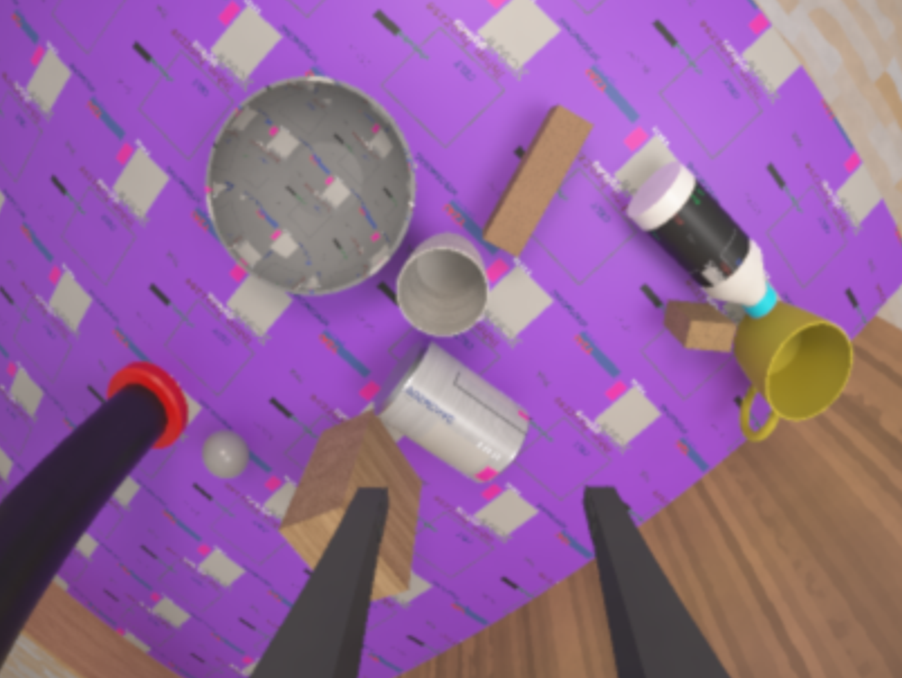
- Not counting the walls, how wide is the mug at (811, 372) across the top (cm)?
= 8.5
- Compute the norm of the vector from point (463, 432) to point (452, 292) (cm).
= 11.1
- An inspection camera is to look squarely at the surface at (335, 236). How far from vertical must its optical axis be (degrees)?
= 33
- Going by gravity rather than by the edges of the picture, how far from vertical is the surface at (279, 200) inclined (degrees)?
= 59
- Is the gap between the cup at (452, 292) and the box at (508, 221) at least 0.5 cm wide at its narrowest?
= Yes
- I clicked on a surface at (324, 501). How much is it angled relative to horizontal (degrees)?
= 89
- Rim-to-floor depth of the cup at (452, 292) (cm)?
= 7.8
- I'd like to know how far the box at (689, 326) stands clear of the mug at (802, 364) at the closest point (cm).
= 2.7
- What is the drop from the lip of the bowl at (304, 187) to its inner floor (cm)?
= 5.6
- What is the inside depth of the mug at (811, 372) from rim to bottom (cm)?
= 7.3
